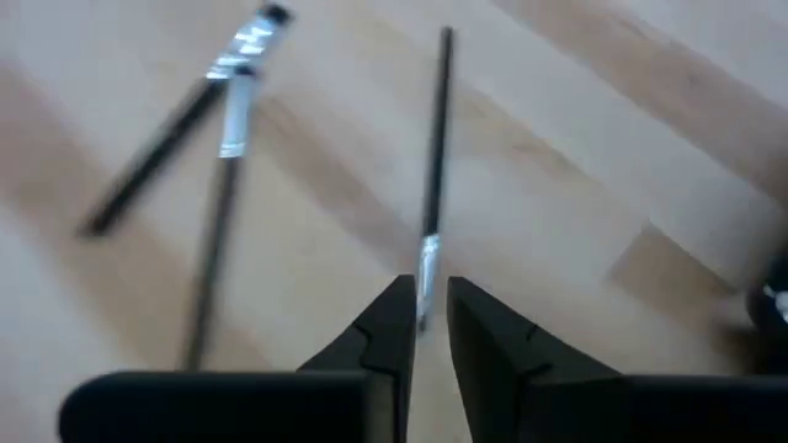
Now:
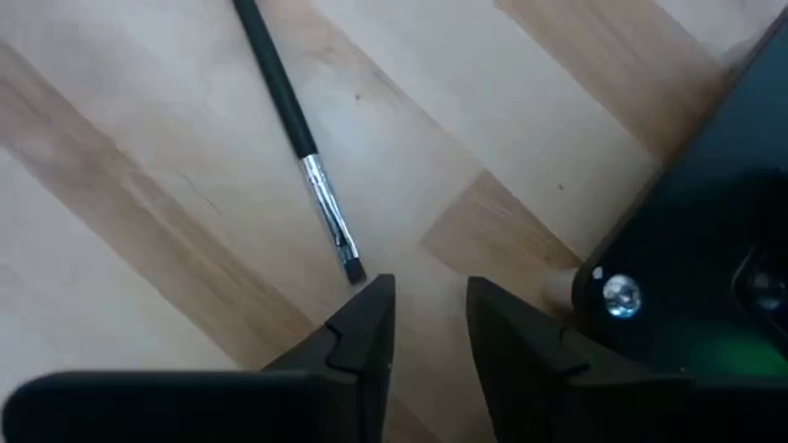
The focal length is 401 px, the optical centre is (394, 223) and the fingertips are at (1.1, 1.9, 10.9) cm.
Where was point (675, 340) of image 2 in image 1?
out of view
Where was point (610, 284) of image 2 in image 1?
[783, 300]
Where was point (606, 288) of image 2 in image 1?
[780, 303]
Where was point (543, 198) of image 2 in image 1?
[699, 243]
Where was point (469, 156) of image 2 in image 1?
[636, 213]
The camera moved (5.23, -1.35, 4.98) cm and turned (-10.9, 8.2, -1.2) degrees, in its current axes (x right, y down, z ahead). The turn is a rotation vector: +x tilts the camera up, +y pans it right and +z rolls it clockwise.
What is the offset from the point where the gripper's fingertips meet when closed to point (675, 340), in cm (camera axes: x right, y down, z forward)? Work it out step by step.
In image 1: out of view, so can't triangulate
Estimated depth ≈ 9.6 cm
Right of the camera = (x - centre x) · depth / focal length = (675 - 394) · 9.6 / 401 = 6.7 cm
Down from the camera = (y - centre y) · depth / focal length = (340 - 223) · 9.6 / 401 = 2.8 cm
Offset = (right, down, depth) - fingertips = (6.7, 2.8, 9.6) - (1.1, 1.9, 10.9) = (5.6, 0.9, -1.3) cm
Would closing now pinch that exact spot? no
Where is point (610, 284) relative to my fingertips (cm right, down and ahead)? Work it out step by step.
In image 1: (783, 300)
Lens distortion: small
With the camera's turn undone = (783, 300) rotated by (10.9, -8.2, 1.2) degrees = (678, 225)
Shift in x = 678 - 610 = 68 px
Pixels from centre = 678 - 394 = 284 px
Depth = (focal length · move right - pixels from centre · move ahead) / shift = (401 · 5.23 - 284 · 4.98) / 68 = (2097.23 - 1414.32) / 68 = 682.91 / 68 = 10.0 cm
Right of the camera = (x - centre x) · depth / focal length = (610 - 394) · 10.0 / 401 = 5.4 cm
Down from the camera = (y - centre y) · depth / focal length = (284 - 223) · 10.0 / 401 = 1.5 cm
Offset = (right, down, depth) - fingertips = (5.4, 1.5, 10.0) - (1.1, 1.9, 10.9) = (4.3, -0.4, -0.9) cm
Would closing now pinch that exact spot? maybe
